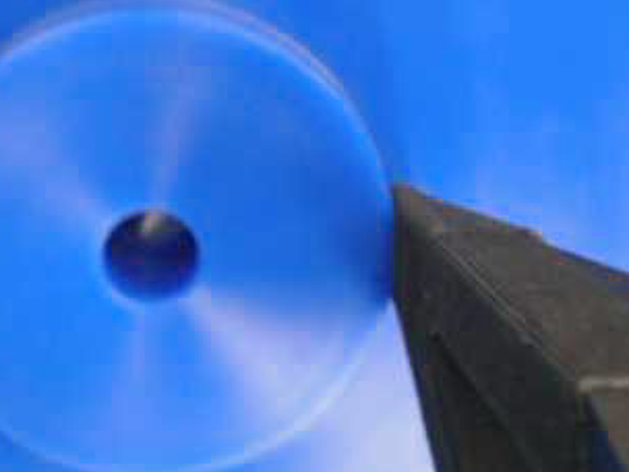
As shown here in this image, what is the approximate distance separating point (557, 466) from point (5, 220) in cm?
7.9

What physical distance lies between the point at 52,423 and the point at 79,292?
19 millimetres

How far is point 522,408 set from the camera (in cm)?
11.5

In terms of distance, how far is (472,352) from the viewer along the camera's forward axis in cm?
12.9

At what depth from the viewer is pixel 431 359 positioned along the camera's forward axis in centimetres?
14.6

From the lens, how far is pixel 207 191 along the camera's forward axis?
0.159 meters

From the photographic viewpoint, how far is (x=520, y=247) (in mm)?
136

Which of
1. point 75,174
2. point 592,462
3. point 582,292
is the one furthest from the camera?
point 75,174

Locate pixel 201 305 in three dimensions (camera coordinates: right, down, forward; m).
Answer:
(-0.014, 0.009, 0.164)

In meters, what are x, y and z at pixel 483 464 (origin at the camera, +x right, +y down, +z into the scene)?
(0.017, 0.023, 0.136)

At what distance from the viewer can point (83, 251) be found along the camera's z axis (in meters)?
0.161

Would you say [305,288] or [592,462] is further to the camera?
[305,288]

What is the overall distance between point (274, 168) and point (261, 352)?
2.4cm

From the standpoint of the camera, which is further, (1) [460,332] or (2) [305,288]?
(2) [305,288]

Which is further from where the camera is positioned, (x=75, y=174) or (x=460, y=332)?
(x=75, y=174)

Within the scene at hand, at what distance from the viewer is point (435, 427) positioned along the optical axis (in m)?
0.144

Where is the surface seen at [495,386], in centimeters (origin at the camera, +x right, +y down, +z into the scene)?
(1.6, 1.4, 12.2)

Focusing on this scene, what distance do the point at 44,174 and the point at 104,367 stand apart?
0.027 m

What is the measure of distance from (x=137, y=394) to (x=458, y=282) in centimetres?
5.4

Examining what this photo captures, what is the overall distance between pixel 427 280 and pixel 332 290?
0.023 m

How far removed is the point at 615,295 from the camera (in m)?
0.120

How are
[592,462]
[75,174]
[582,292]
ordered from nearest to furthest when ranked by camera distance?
[592,462] < [582,292] < [75,174]

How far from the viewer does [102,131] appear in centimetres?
15.6
